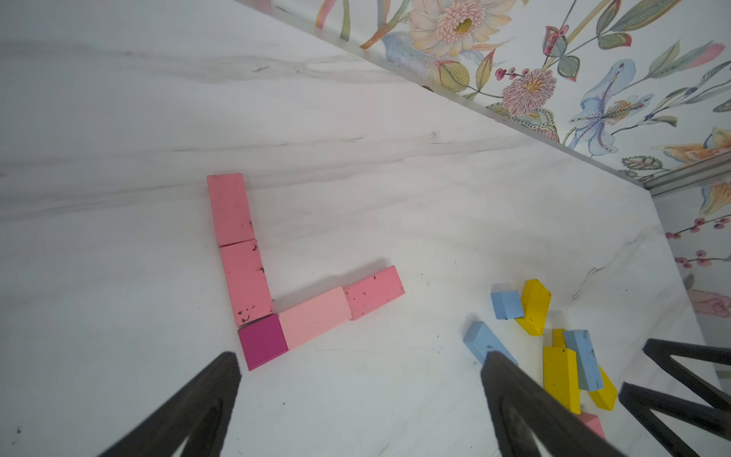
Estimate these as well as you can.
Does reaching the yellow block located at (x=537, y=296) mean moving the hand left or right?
That's right.

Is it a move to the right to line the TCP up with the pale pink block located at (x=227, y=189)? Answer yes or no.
No

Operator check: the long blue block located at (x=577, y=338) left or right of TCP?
right

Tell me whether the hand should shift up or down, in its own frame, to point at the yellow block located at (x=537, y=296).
For pointing at the yellow block located at (x=537, y=296), the required vertical shift in the gripper's frame is down.

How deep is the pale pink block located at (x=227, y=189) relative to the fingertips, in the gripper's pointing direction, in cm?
About 15 cm.

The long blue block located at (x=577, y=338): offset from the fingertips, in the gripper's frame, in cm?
It's 26 cm to the right, 17 cm down and 15 cm forward.

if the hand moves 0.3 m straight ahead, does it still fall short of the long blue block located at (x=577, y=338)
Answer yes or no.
No

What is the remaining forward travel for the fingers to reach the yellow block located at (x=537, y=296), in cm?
19 cm ahead.

